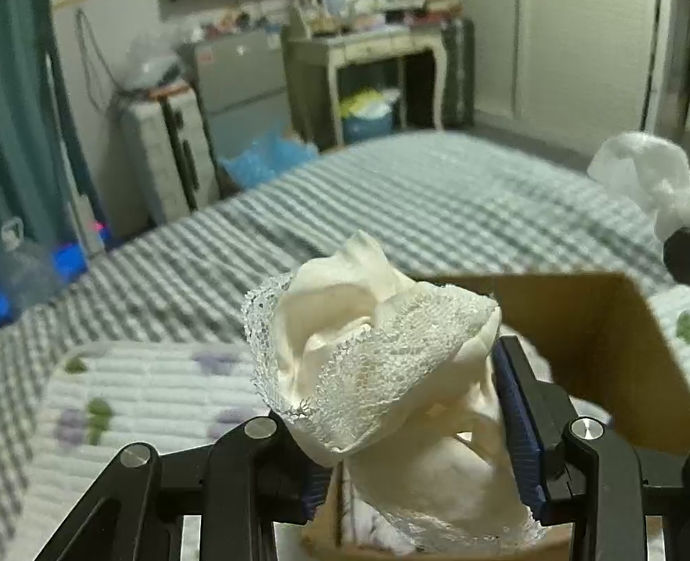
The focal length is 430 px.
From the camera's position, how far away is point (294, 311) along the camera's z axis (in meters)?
0.09

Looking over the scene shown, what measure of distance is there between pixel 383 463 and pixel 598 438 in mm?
44

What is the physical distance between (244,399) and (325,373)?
0.899 ft

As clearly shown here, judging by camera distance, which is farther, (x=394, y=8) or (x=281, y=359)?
(x=394, y=8)

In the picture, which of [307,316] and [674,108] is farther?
[674,108]

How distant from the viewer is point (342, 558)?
15.3 cm

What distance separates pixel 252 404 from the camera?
333 mm

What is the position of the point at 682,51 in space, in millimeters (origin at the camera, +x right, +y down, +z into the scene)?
(1903, -1307, 1628)

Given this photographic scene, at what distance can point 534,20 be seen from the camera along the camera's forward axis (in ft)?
6.19

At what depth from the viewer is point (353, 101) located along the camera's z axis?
6.804 ft

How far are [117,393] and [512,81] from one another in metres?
2.58

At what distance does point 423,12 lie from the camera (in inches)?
76.24

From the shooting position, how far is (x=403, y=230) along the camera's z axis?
0.49 metres

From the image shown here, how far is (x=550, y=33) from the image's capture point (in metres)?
1.85

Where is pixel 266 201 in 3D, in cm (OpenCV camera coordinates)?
(-10.9, -10.5, 57.1)

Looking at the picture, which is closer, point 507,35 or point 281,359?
point 281,359

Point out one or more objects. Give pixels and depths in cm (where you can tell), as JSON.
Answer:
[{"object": "open cardboard box", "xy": [620, 349], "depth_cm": 27.8}, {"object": "cream lace-trimmed cloth", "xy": [369, 356]}, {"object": "white floral quilt", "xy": [133, 405], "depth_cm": 32.5}]

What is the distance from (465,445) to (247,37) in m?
1.82
